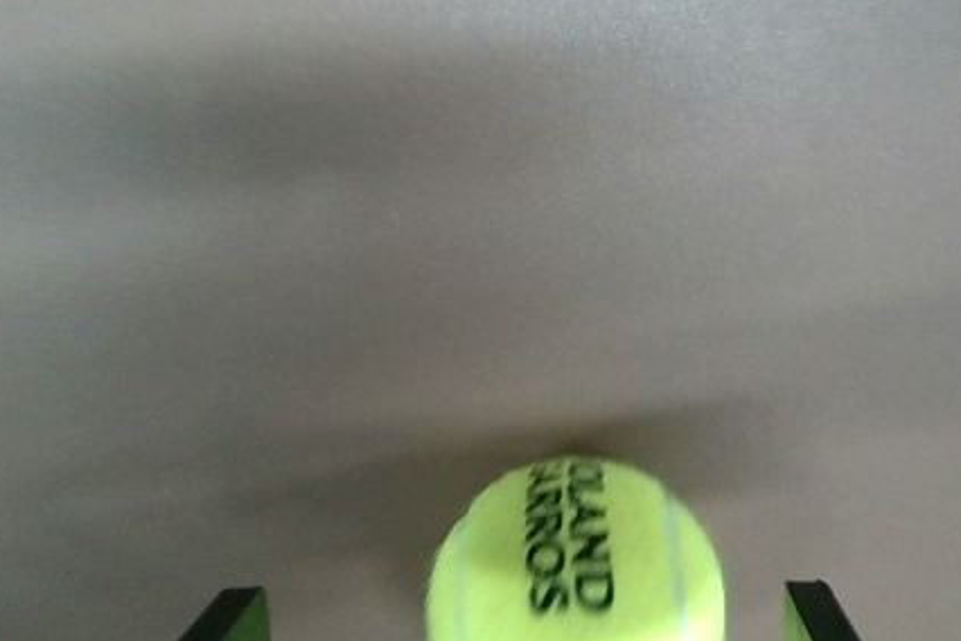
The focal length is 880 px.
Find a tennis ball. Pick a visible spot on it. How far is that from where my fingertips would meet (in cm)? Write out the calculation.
Where the fingertips would meet: at (527, 603), depth ≈ 16.4 cm
Tennis ball: at (576, 587), depth ≈ 16.8 cm
Forward = object depth - fingertip depth = 16.8 - 16.4 = 0.4 cm
Right of the fingertips ≈ 0.9 cm
Down from the fingertips ≈ -0.1 cm
Straight-line distance = √(forward² + right² + down²) = √(0.4² + 0.9² + (-0.1)²) = 1.0 cm
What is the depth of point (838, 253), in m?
0.214
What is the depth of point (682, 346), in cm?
21.7
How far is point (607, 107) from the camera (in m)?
0.200
